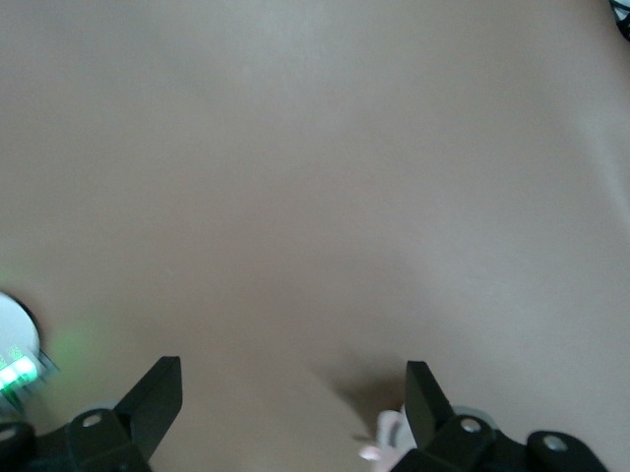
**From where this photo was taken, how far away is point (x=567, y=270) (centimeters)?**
Estimated at 56.4cm.

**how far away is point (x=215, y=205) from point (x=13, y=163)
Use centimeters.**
Best guess: 31.8cm.

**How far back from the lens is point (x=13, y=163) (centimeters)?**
It's 57.9cm away.

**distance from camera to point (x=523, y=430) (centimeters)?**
About 62.9cm.

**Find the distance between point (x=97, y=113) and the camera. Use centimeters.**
I'd estimate 55.4cm.

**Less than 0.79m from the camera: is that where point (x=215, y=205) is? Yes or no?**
yes

